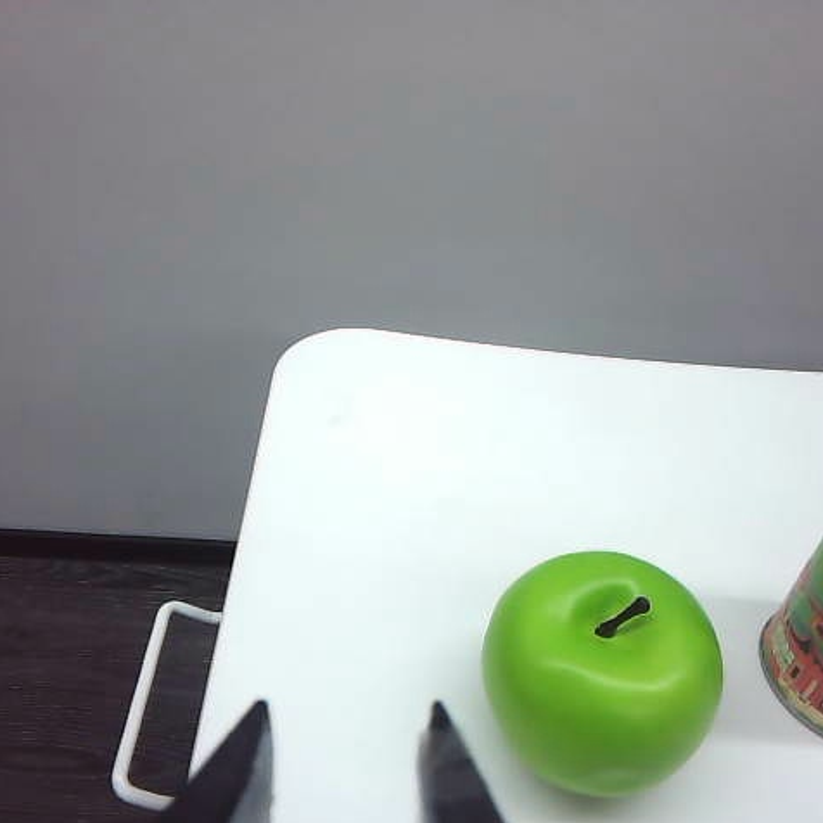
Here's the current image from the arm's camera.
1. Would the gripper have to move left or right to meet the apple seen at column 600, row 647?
right
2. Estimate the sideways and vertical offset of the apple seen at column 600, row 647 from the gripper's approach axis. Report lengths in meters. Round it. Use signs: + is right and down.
[0.06, 0.11]
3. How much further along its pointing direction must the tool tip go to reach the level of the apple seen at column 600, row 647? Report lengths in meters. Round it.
0.12
